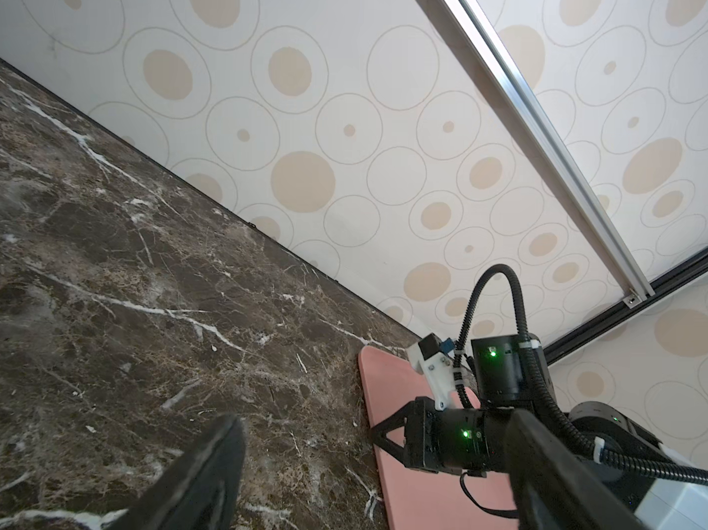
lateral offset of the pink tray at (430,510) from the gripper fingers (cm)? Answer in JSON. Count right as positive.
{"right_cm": 8.0}
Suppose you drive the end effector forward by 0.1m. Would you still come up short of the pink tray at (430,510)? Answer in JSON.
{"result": true}
